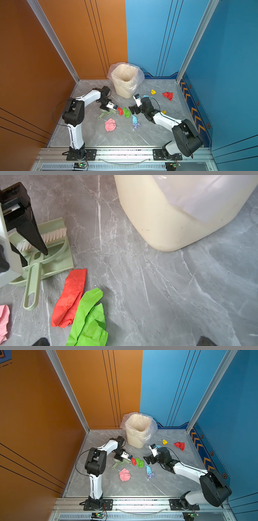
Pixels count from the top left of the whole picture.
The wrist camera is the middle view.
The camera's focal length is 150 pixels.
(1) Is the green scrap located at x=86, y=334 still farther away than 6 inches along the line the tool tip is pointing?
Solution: No
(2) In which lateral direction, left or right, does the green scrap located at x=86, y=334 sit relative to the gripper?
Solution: Left
